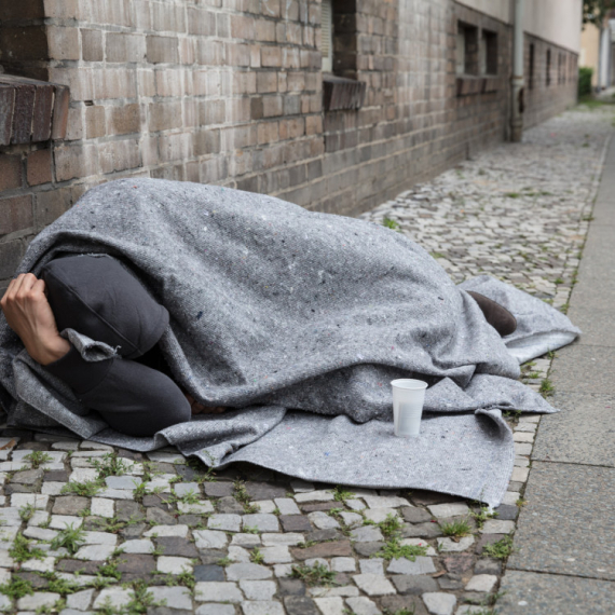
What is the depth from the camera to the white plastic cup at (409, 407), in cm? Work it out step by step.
Opposite edges: (409, 378), (409, 436)
Actual size across the view ≈ 19.5 cm
Size in the image = 436 − 378 = 58 px
Focal length ≈ 830 px
Distance = focal length × actual size ÷ size in the image = 830 × 19.5 ÷ 58 = 279.1 cm
